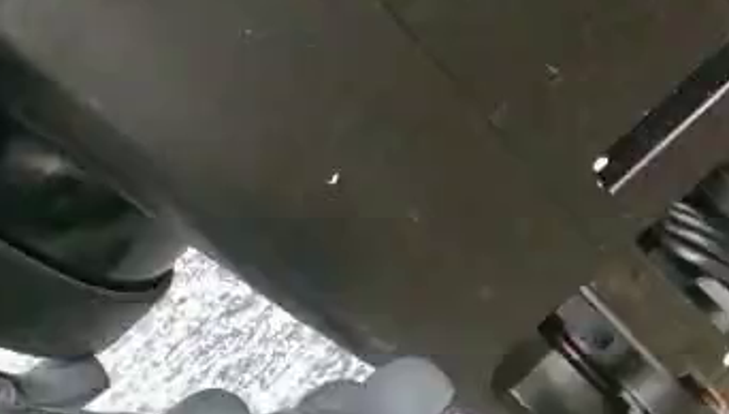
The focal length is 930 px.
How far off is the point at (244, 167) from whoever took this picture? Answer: Somewhere near 0.116 meters.
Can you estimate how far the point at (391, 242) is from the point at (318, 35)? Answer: It comes to 0.034 meters.
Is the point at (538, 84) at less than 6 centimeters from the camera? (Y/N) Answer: N
